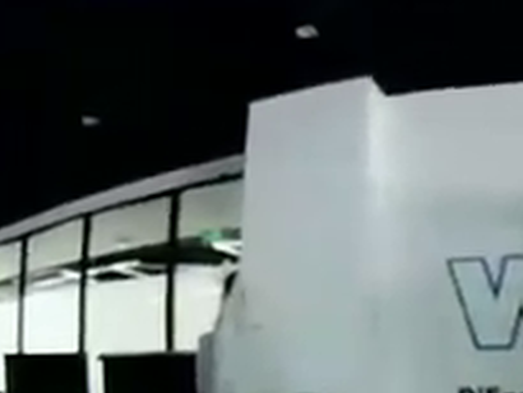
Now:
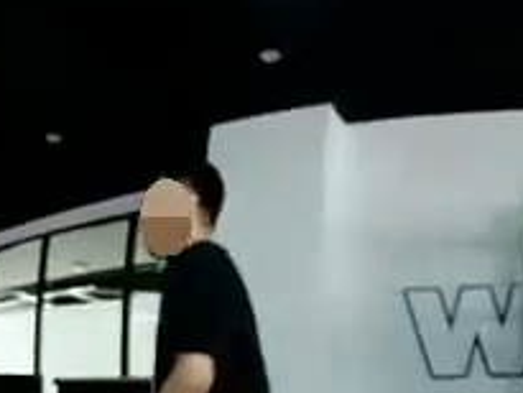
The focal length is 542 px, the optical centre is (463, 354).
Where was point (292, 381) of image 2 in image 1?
[337, 354]
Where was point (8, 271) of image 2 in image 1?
[51, 250]
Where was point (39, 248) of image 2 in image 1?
[81, 227]
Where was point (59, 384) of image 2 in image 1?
[105, 359]
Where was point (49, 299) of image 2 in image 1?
[93, 275]
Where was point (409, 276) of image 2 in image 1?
[453, 247]
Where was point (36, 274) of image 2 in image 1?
[79, 252]
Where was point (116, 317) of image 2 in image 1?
[160, 292]
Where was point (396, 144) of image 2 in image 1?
[438, 115]
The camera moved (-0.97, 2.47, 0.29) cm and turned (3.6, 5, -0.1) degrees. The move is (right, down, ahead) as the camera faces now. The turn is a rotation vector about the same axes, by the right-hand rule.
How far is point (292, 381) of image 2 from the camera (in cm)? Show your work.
In image 1: (337, 354)
Lens distortion: too large to triangulate
Estimated depth: about 246.1 cm
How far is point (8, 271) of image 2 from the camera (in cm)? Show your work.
In image 1: (51, 250)
Lens distortion: too large to triangulate
Estimated depth: about 358.7 cm
